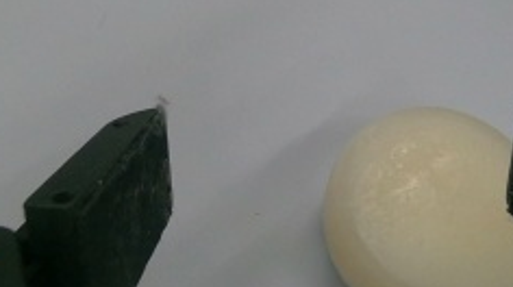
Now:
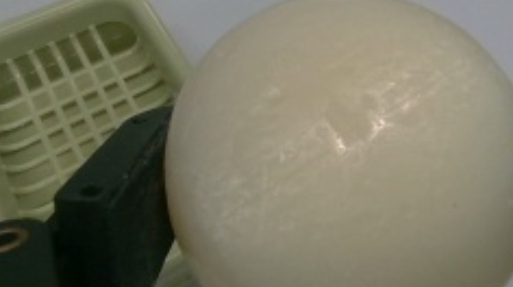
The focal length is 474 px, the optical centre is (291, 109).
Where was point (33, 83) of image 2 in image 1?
out of view
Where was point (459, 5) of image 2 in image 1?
[208, 54]
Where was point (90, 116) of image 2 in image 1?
out of view
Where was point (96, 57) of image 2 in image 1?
out of view
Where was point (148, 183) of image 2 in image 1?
on the gripper
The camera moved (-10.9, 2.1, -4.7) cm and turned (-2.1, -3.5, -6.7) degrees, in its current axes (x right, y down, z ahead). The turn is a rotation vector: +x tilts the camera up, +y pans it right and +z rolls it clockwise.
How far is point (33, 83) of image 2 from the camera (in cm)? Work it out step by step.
Same point in image 1: out of view, so can't triangulate
Depth by eye ≈ 19.4 cm
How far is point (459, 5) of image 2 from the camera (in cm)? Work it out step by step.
Same point in image 1: (208, 54)
Lens distortion: small
Without the rotation = (208, 54) rotated by (2.1, 3.5, 6.7) degrees = (245, 29)
Shift in x = 245 − 459 = -214 px
Pixels from centre = 245 − 291 = -46 px
Depth = (focal length × move right − pixels from centre × move ahead) / shift = (474 × (-10.9) − (-46) × (-4.7)) / (-214) = (-5166.6 − 216.2) / (-214) = -5382.8 / (-214) = 25.2 cm
